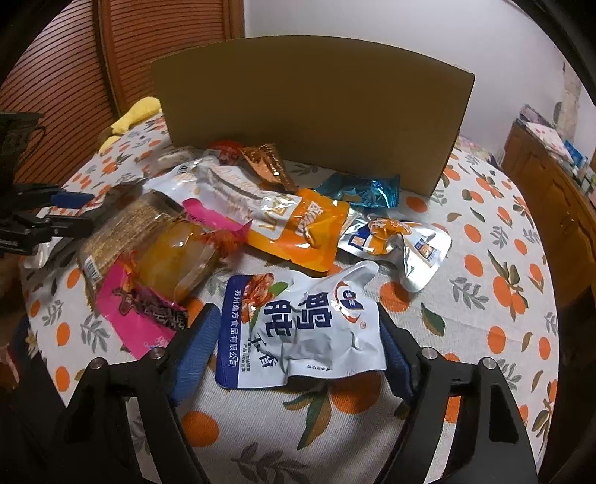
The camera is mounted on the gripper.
Q1. How long would a straight line from the orange pouch @ column 298, row 227 to the blue-and-white pouch @ column 302, row 328 be, in centimetres? Roughly is fine.
A1. 7 centimeters

Q2. Estimate how far pixel column 190, row 171 lies from pixel column 135, row 153 in the physical scene. Use centimetres. Roughly is fine.
A2. 19 centimeters

Q3. Which is at less depth: the blue-and-white pouch @ column 302, row 328 or the orange pouch @ column 298, row 227?
A3. the blue-and-white pouch

Q4. Which object lies further away from the lens, pixel column 345, row 247 or pixel column 190, row 171?
A4. pixel column 190, row 171

Q5. What distance is pixel column 328, row 267 from the camera at, in centimetres? Roughly is fine.
A5. 13 centimeters

Q6. Find the distance between pixel column 376, row 196 and the camera. Use centimetres. Roughly is fine.
A6. 16 centimeters

